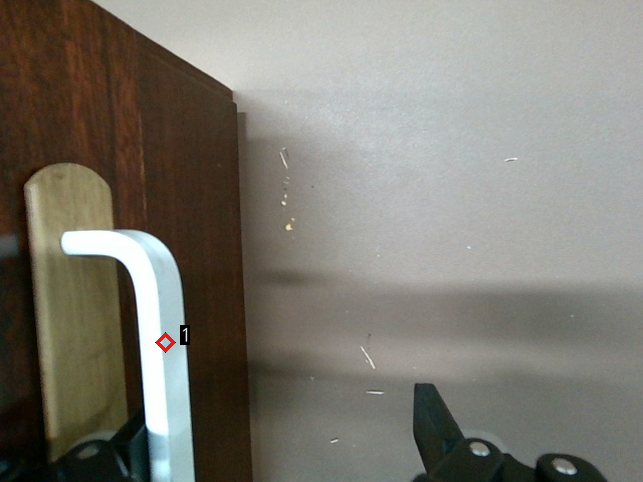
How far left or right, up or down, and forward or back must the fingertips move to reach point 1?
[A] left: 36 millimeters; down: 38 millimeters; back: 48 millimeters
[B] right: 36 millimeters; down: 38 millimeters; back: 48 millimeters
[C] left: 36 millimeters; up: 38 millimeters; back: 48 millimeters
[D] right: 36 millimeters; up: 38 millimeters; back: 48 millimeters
C
